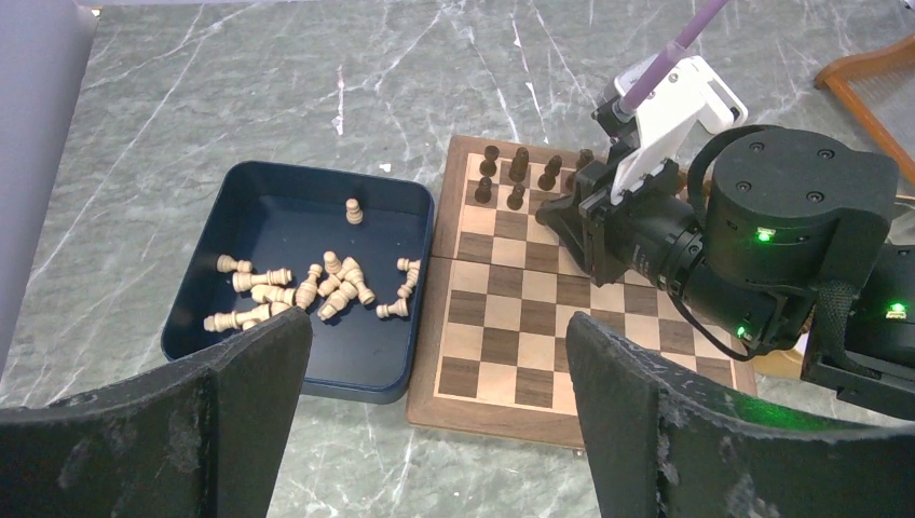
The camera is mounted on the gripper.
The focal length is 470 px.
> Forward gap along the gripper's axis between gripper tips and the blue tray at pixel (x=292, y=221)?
about 23.3 cm
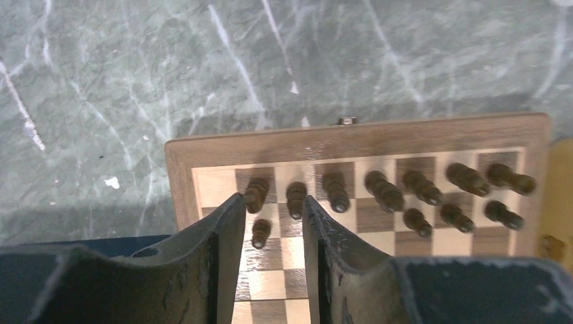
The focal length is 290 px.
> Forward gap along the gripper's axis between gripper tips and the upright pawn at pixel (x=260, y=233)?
about 1.7 cm
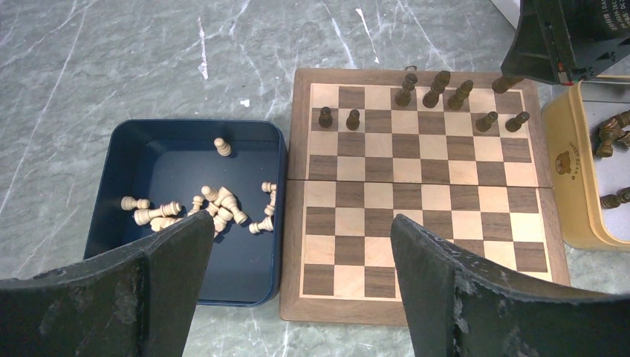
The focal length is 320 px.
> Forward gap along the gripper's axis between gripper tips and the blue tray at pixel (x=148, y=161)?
about 18.1 cm
